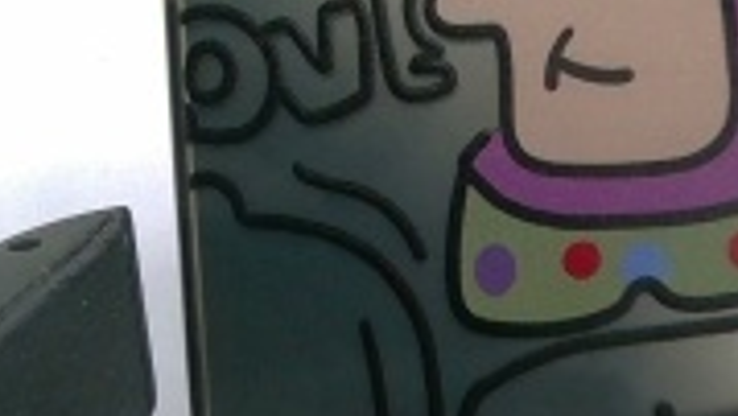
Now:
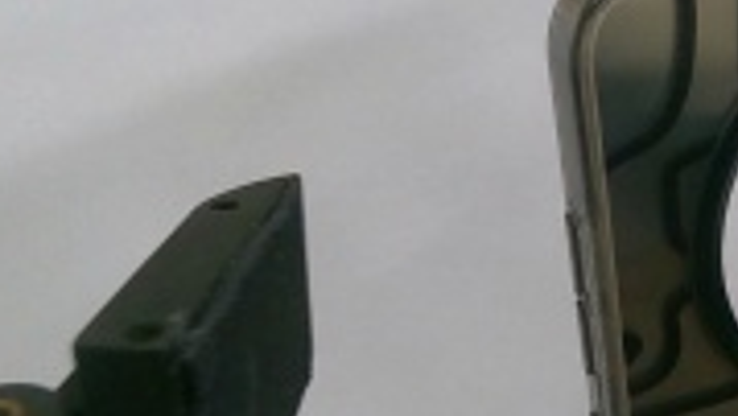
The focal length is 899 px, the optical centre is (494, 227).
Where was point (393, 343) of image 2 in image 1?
hidden
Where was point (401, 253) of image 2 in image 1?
hidden
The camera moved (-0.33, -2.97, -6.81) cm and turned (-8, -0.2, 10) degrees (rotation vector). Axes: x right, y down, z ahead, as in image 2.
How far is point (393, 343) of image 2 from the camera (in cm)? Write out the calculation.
Same point in image 1: hidden, so can't triangulate
Estimated depth ≈ 24.0 cm
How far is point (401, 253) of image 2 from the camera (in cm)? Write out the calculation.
Same point in image 1: hidden, so can't triangulate
Estimated depth ≈ 25.7 cm
